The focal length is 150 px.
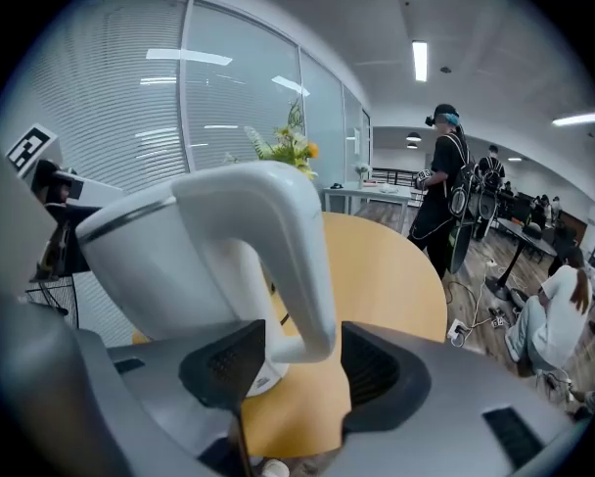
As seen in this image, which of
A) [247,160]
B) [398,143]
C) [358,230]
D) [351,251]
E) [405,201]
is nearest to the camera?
[351,251]

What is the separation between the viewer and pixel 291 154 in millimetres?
231

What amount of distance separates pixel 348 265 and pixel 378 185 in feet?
5.77

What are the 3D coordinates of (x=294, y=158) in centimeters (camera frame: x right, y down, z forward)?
(-0.6, -13.7, 23.7)

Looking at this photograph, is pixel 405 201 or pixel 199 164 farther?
pixel 405 201

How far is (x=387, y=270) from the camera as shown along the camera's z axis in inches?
14.20

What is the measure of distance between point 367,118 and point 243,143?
10.742 ft

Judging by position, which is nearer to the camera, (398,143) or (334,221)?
(334,221)

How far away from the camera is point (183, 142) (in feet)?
1.92

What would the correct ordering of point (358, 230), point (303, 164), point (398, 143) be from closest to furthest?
point (303, 164), point (358, 230), point (398, 143)

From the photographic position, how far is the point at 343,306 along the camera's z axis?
0.911ft

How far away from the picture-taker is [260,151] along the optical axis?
22.9 cm

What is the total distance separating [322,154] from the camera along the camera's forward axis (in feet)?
5.08

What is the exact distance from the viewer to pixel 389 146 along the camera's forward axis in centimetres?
397.0

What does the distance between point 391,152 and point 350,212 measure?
3.57 m

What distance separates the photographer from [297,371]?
18.6 centimetres

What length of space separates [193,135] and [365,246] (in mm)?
978

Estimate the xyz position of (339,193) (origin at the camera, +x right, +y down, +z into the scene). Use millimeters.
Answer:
(470, -515, 1616)

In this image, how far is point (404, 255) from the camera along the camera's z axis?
0.41 metres

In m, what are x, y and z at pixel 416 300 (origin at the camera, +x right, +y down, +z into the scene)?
(0.263, 0.134, 0.257)

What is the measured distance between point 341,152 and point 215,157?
1742 millimetres

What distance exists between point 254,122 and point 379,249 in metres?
1.08

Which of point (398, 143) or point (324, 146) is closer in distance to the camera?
point (324, 146)
